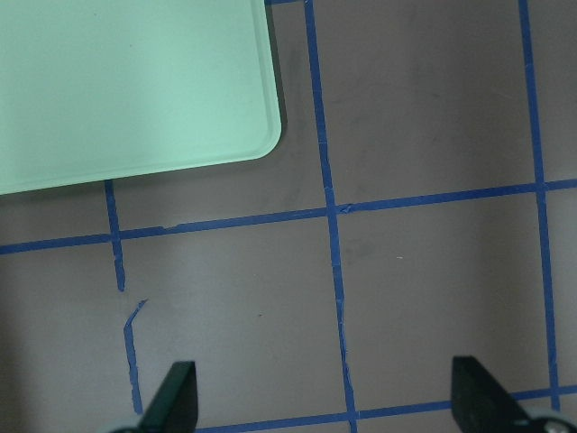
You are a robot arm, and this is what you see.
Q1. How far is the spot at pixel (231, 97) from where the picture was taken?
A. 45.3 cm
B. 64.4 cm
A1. A

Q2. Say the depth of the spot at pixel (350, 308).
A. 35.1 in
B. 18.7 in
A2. B

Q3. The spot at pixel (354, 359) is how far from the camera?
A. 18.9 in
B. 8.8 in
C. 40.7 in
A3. A

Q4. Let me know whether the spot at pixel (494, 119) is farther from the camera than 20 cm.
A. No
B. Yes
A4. B

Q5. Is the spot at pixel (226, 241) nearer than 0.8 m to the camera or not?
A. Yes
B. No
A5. A

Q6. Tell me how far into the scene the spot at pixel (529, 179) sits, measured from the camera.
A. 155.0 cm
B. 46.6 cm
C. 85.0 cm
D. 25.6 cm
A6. B

